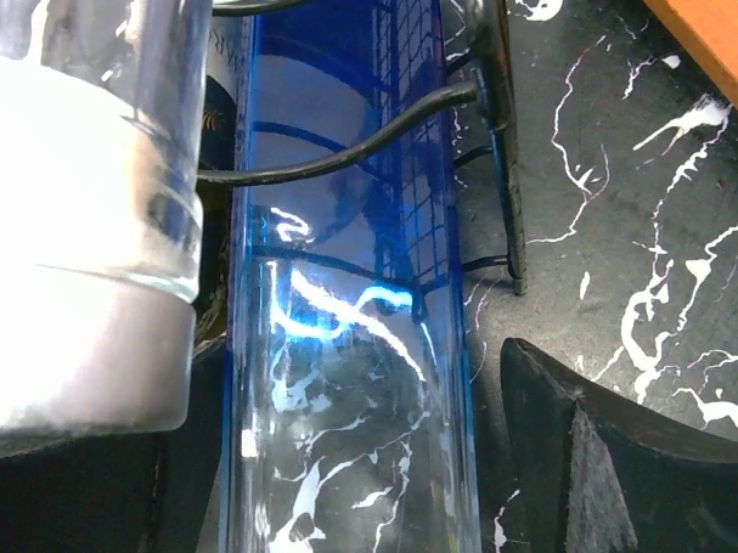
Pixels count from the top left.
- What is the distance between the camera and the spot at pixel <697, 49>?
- 178 millimeters
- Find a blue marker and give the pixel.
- blue marker not visible
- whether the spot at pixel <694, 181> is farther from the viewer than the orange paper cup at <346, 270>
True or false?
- not in frame
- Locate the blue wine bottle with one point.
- <353, 391>
